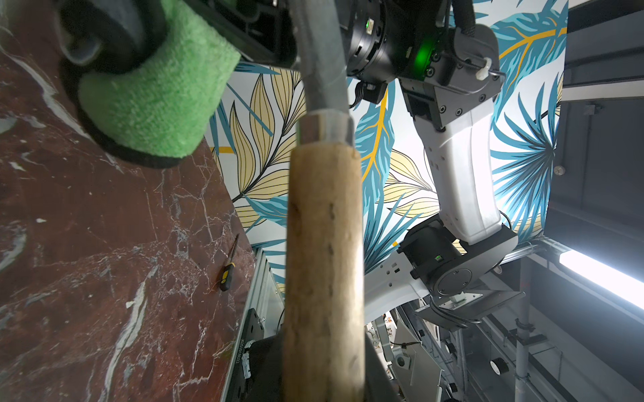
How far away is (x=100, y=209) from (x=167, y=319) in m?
0.14

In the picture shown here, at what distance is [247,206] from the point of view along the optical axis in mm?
651

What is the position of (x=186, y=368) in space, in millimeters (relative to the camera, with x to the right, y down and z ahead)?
(-166, 193, 276)

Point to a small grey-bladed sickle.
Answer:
(322, 87)

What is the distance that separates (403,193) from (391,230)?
119 mm

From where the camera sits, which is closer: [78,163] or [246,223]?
[78,163]

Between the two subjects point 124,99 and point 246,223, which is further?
point 246,223

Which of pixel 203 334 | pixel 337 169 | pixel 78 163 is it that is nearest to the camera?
pixel 337 169

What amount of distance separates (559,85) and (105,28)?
0.94 m

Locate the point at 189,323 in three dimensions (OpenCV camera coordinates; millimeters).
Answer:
(-178, 155, 304)

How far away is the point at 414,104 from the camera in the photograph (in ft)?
0.81

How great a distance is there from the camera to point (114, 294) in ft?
0.71

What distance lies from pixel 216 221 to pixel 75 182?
0.26 metres

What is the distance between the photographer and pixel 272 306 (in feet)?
2.10

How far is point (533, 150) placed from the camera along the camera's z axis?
675 millimetres

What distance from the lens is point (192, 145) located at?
0.11 metres

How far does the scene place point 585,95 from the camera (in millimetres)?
1461

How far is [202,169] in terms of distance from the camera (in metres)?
0.46
